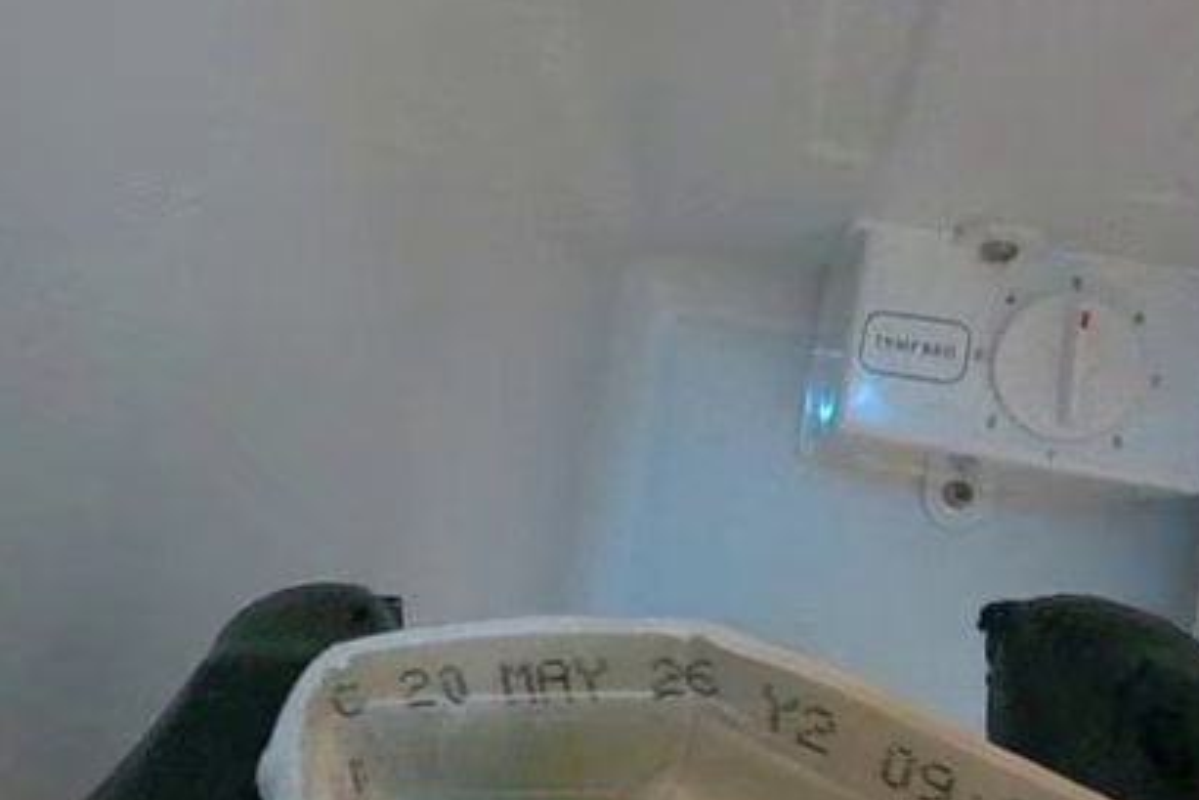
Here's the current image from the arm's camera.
Prompt: Can you tell how far the thermostat dial at pixel (1050, 361) is from the camera (mm)? Digits only.
Response: 260

Prompt: How broad is the thermostat dial at pixel (1050, 361) (mm)? Digits only.
Response: 32

